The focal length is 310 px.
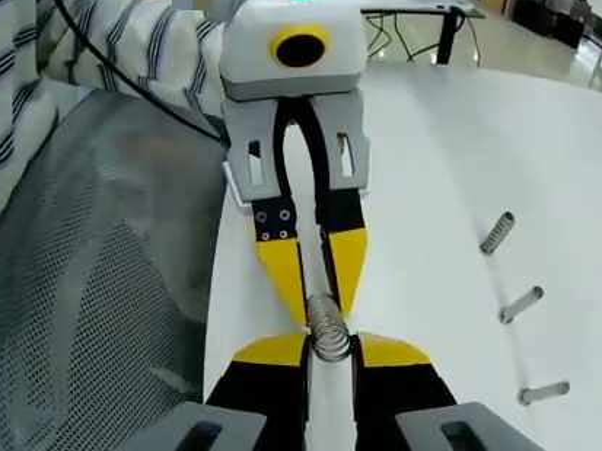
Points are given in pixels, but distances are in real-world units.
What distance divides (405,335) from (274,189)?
172 mm

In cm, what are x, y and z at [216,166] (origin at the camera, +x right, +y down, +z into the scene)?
(-10.5, -7.1, 36.5)

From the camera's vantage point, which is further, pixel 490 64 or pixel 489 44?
pixel 489 44

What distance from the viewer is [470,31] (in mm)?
2466

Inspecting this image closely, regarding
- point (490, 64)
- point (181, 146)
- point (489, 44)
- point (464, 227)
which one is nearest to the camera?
point (464, 227)

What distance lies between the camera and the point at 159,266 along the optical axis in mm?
273

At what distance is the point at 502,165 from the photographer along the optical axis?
34.5cm

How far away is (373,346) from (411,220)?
0.771 feet

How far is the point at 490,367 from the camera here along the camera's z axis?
211 millimetres

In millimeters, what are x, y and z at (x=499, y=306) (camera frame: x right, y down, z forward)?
(185, 81, 242)

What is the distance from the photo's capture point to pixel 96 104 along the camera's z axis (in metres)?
0.232

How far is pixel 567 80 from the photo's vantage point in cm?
191.6

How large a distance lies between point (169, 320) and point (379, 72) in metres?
0.511

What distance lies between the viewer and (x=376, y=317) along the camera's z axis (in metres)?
0.252

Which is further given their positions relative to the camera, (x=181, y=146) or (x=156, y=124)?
(x=181, y=146)

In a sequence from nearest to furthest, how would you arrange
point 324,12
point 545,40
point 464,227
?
1. point 324,12
2. point 464,227
3. point 545,40

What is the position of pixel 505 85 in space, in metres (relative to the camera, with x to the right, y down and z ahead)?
(0.408, -0.278, 0.473)

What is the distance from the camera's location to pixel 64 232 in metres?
0.195

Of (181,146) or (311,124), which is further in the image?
(181,146)

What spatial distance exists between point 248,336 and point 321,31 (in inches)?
9.16

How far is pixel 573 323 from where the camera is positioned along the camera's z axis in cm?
21.3

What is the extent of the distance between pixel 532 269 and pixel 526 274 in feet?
0.037

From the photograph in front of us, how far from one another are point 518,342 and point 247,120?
11.42 inches
